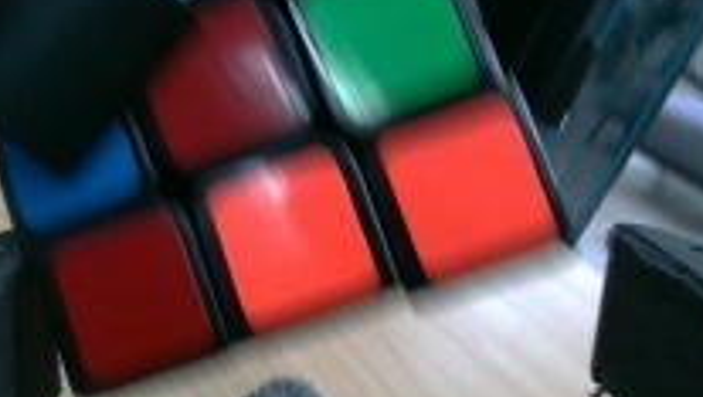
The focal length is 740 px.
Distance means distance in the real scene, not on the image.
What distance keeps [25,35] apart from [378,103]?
32 millimetres

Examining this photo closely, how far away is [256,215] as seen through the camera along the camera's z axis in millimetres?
67

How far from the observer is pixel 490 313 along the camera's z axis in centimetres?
42.4

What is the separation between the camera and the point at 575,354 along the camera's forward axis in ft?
1.374

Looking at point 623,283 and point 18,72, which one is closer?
point 18,72

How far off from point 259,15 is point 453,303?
0.362 meters

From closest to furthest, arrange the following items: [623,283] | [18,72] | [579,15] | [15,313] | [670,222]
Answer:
[18,72] → [15,313] → [623,283] → [579,15] → [670,222]

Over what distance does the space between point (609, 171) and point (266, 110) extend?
6.386ft

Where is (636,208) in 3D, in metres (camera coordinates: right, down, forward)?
(1.119, 0.043, 3.074)

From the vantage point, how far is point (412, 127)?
0.230 ft

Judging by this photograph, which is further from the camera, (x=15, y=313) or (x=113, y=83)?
(x=15, y=313)

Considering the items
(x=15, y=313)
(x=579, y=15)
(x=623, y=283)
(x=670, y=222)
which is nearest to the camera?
(x=15, y=313)

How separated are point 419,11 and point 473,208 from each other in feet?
0.062

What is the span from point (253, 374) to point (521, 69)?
1.169 m

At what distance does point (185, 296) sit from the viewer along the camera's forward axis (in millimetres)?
66

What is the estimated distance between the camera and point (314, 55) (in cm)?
7.0

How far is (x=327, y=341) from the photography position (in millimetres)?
339

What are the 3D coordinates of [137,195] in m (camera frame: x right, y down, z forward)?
(-0.020, 0.000, 0.067)

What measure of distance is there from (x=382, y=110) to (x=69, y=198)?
0.030 meters

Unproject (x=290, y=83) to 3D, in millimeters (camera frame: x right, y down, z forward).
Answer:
(-6, -11, 70)

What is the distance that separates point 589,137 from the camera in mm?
1873

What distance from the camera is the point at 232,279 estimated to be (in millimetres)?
66
